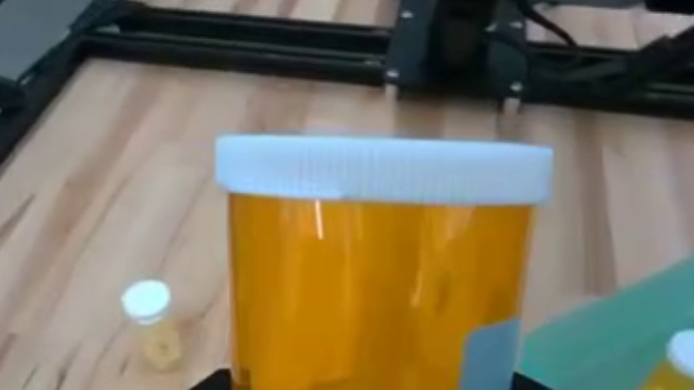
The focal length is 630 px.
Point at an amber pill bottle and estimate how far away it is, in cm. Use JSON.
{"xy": [373, 375], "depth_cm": 7.7}
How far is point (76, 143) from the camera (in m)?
0.546
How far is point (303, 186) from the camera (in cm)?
7.3
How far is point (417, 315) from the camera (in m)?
0.075
